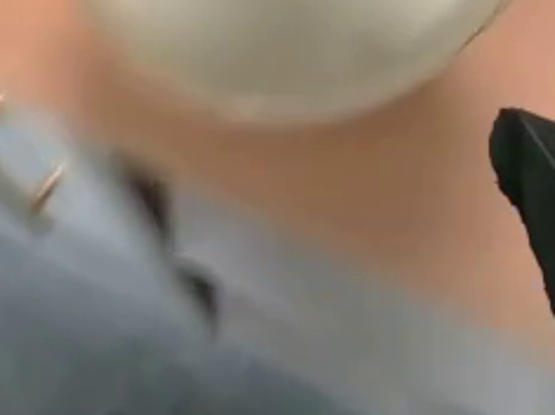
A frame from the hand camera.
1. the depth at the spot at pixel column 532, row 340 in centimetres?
approx. 23.1 centimetres
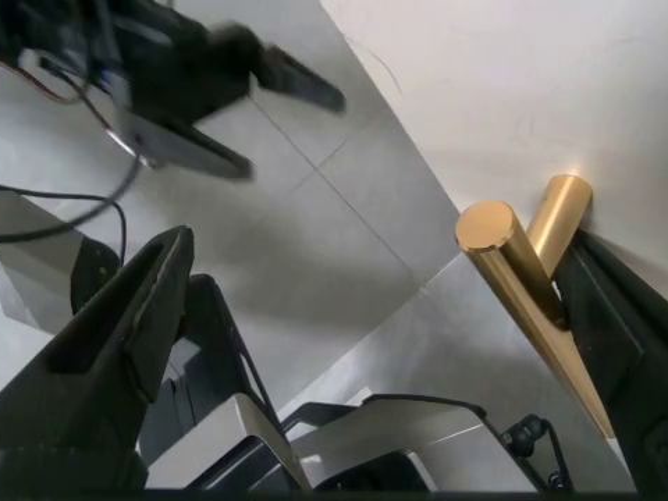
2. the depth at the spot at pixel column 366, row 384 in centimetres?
approx. 93.2 centimetres
